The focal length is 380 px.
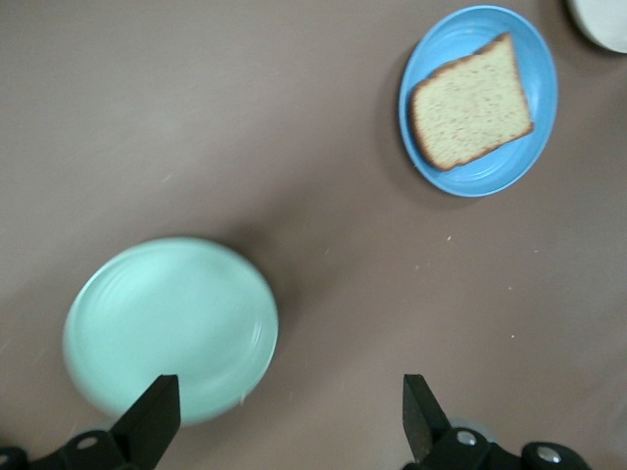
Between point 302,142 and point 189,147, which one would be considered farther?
point 302,142

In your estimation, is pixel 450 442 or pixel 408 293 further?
pixel 408 293

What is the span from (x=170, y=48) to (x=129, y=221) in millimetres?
167

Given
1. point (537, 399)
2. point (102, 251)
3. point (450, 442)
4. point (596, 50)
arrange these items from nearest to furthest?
point (450, 442)
point (102, 251)
point (596, 50)
point (537, 399)

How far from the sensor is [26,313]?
362mm

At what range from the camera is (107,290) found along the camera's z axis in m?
0.361

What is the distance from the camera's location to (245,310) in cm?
40.9

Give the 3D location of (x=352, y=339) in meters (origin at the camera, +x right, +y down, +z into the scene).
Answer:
(0.044, 0.123, 0.465)

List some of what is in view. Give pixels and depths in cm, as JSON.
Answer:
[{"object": "plate", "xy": [443, 60], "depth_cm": 41.5}]

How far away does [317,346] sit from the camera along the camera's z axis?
1.492 ft

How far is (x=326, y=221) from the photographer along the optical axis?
423mm

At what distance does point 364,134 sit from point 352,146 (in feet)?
0.063

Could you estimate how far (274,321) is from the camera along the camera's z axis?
40.9cm

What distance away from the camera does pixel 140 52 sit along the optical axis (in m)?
0.339

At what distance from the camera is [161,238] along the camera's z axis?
14.94 inches

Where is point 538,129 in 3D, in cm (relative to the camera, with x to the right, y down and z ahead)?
(26.4, -13.1, 44.9)

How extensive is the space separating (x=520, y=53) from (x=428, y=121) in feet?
0.463

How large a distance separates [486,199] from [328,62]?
0.834ft
